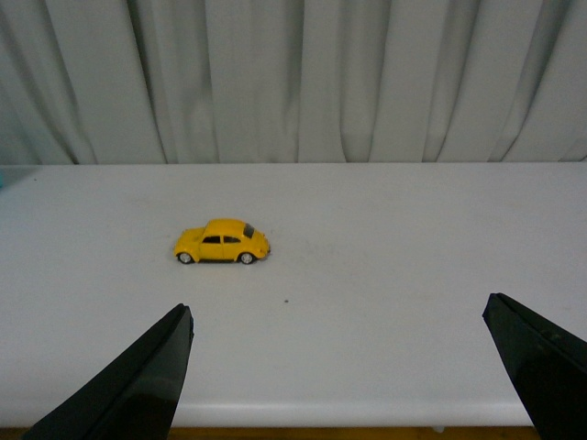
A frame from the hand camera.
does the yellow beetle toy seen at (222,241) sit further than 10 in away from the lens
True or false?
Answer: True.
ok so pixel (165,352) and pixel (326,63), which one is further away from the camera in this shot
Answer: pixel (326,63)
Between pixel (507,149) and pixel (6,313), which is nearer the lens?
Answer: pixel (6,313)
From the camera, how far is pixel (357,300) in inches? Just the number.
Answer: 16.6
